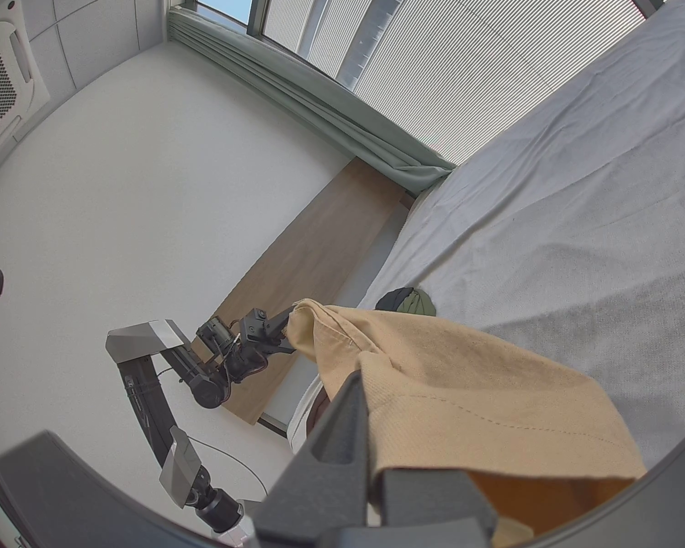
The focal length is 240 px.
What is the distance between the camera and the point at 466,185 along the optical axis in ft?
2.661

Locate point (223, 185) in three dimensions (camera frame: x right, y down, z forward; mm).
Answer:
(-631, -443, 1123)

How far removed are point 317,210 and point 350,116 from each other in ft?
1.850

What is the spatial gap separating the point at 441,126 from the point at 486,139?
0.806 feet

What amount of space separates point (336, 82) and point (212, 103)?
32.32 inches

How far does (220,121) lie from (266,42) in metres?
0.637

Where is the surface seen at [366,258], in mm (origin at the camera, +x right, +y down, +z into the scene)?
(124, -79, 1239)

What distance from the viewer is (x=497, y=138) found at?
0.795m

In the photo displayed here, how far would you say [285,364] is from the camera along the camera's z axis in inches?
38.12

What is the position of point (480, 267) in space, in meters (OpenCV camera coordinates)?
(0.299, -0.010, 0.461)

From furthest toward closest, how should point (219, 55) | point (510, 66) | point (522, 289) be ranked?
point (219, 55)
point (510, 66)
point (522, 289)

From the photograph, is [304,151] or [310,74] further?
[304,151]

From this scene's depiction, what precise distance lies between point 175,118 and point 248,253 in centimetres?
100.7

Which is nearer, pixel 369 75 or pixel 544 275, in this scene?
pixel 544 275

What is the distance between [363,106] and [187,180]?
100.3 cm

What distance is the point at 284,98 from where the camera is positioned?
1.223m

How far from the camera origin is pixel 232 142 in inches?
47.07

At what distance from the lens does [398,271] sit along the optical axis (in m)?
0.891

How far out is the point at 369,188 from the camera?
1.341 m

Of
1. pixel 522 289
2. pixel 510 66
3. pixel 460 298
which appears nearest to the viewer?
pixel 522 289

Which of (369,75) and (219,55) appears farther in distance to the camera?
(219,55)

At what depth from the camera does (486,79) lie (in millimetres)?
710

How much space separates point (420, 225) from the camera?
1.015m
